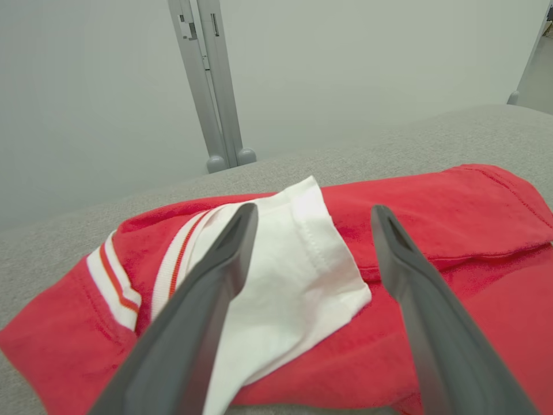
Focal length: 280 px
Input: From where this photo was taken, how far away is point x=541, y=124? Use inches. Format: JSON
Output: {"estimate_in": 15.9}
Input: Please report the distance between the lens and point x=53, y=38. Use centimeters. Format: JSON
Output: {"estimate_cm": 42.0}
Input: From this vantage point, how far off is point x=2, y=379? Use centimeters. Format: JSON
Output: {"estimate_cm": 16.2}
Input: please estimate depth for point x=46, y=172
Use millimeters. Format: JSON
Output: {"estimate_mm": 524}
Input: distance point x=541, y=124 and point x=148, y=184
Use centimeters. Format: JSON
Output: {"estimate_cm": 72.8}
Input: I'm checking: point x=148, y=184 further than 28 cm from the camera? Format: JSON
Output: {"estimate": true}
